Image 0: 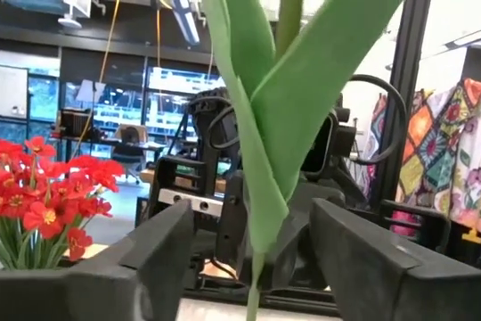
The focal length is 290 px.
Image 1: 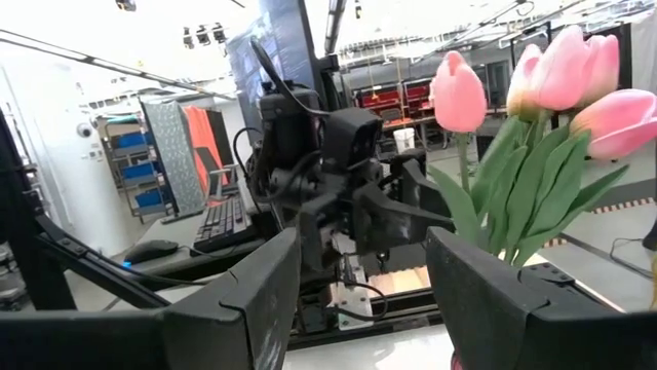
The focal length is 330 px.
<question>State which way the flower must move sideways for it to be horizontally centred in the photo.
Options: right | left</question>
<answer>left</answer>
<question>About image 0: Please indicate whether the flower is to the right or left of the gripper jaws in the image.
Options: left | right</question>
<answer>left</answer>
